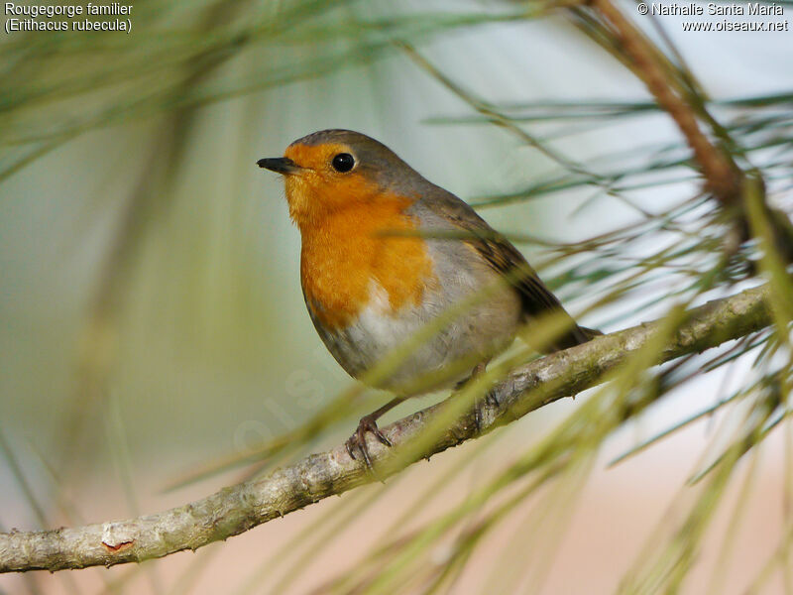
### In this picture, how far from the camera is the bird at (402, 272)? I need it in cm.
about 39.4 centimetres

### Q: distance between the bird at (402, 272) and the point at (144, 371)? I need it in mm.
about 80 millimetres

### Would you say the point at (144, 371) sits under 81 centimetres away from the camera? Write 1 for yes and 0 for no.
1

